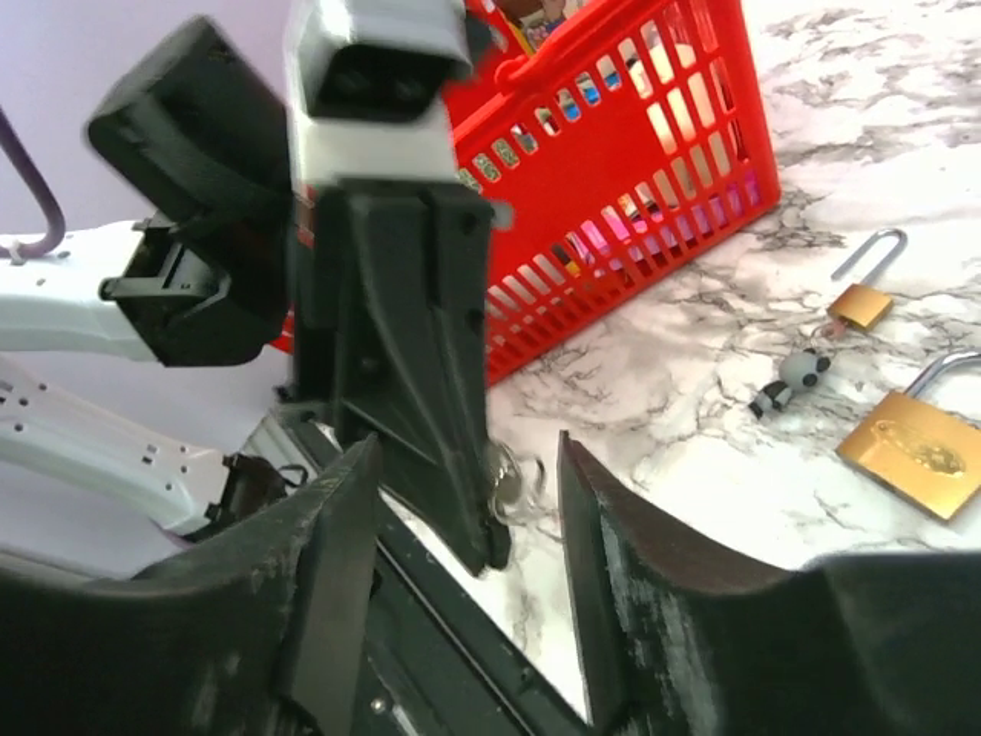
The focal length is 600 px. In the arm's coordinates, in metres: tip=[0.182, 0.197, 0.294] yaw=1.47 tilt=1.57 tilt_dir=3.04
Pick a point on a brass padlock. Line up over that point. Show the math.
Brass padlock: pixel (911, 445)
Where the gripper would land: (787, 678)
Offset right in the picture: about 0.104 m
Offset up in the picture: about 0.100 m
Picture right, in the arm's axes = (cos(yaw), sin(yaw)) = (cos(1.47), sin(1.47)) = (0.101, 0.995)
Picture up, in the arm's axes = (-sin(yaw), cos(yaw)) = (-0.995, 0.101)
Move = offset right * picture right + offset up * picture up = 0.104 * (0.101, 0.995) + 0.100 * (-0.995, 0.101) = (-0.089, 0.114) m
Goal = tip + move = (0.182, 0.197) + (-0.089, 0.114) = (0.093, 0.311) m
Distance to move = sqrt((-0.089)^2 + 0.114^2) = 0.145 m
Already lined up (within 0.02 m)? 0.145 >= 0.02, so no
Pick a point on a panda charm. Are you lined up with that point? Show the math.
Panda charm: pixel (802, 368)
Where the gripper would land: (787, 678)
Offset right in the picture: about 0.069 m
Offset up in the picture: about 0.169 m
Picture right, in the arm's axes = (cos(yaw), sin(yaw)) = (cos(1.47), sin(1.47)) = (0.101, 0.995)
Picture up, in the arm's axes = (-sin(yaw), cos(yaw)) = (-0.995, 0.101)
Move = offset right * picture right + offset up * picture up = 0.069 * (0.101, 0.995) + 0.169 * (-0.995, 0.101) = (-0.161, 0.086) m
Goal = tip + move = (0.182, 0.197) + (-0.161, 0.086) = (0.021, 0.283) m
Distance to move = sqrt((-0.161)^2 + 0.086^2) = 0.183 m
Lined up (within 0.02 m)? 0.183 >= 0.02, so no
